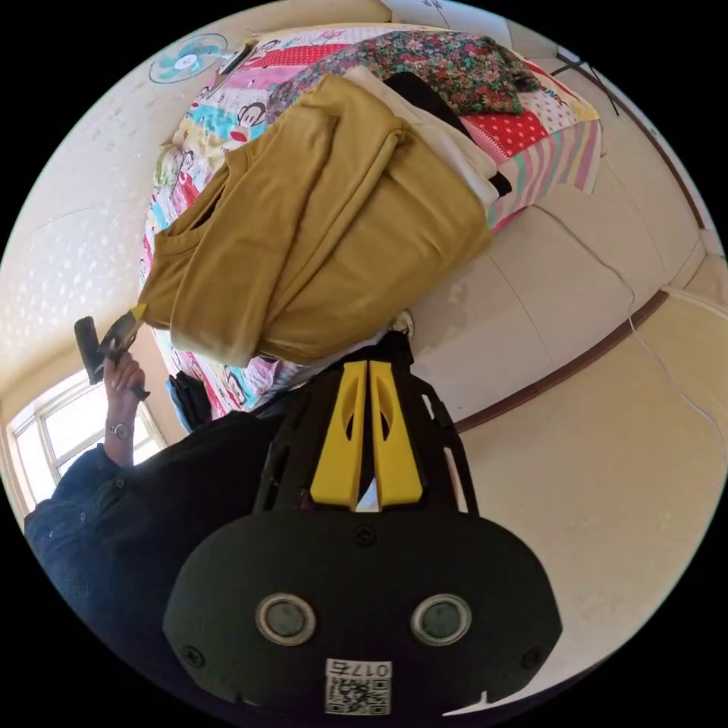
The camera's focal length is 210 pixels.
depth from camera for the point at [484, 423]
Round it.

Approximately 84 cm

depth from camera for the point at [522, 246]
Round it.

Approximately 60 cm

depth from camera for the point at [480, 307]
Round it.

Approximately 76 cm

depth from camera for the point at [485, 401]
Round it.

Approximately 87 cm

